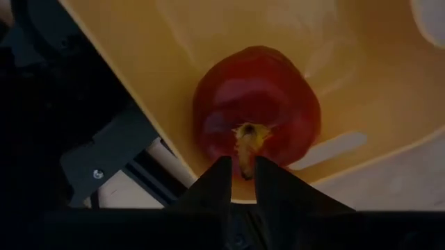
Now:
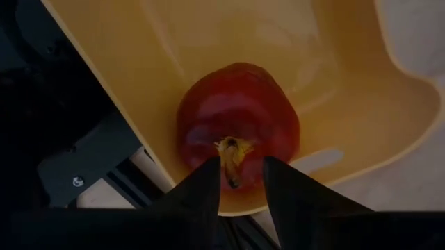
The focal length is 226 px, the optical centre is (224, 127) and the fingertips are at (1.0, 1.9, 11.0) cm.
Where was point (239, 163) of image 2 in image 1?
[257, 149]
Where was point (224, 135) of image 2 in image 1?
[242, 122]
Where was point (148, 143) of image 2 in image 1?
[165, 133]
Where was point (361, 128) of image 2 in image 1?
[386, 109]
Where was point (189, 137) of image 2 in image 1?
[206, 125]
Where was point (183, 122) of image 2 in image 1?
[200, 110]
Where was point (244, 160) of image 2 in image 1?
[263, 146]
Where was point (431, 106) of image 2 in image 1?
out of view
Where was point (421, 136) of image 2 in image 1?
out of view
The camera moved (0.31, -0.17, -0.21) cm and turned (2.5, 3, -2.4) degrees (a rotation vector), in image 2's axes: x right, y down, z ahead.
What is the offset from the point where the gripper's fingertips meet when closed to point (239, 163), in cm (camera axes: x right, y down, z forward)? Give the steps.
Match in image 1: (257, 149)
Lens distortion: small
With the camera's turn undone = (257, 149) rotated by (-2.5, -3, 2.4) degrees = (244, 160)
Parallax in x = 244 - 239 = 5 px, too small to triangulate
Estimated depth ≈ 12.0 cm
Right of the camera = (x - centre x) · depth / focal length = (239 - 224) · 12.0 / 226 = 0.8 cm
Down from the camera = (y - centre y) · depth / focal length = (163 - 127) · 12.0 / 226 = 1.9 cm
Offset = (right, down, depth) - fingertips = (0.8, 1.9, 12.0) - (1.0, 1.9, 11.0) = (-0.2, 0.0, 1.0) cm
If I closed now, would that point be between the fingertips? maybe
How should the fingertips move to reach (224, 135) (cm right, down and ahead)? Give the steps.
Match in image 1: (242, 122)
Lens distortion: small
With the camera's turn undone = (242, 122) rotated by (-2.5, -3, 2.4) degrees = (230, 132)
Parallax in x = 230 - 224 = 6 px, too small to triangulate
Estimated depth ≈ 11.8 cm
Right of the camera = (x - centre x) · depth / focal length = (224 - 224) · 11.8 / 226 = 0.0 cm
Down from the camera = (y - centre y) · depth / focal length = (135 - 127) · 11.8 / 226 = 0.4 cm
Offset = (right, down, depth) - fingertips = (0.0, 0.4, 11.8) - (1.0, 1.9, 11.0) = (-1.0, -1.5, 0.8) cm
If I closed now, would that point be between the fingertips? maybe
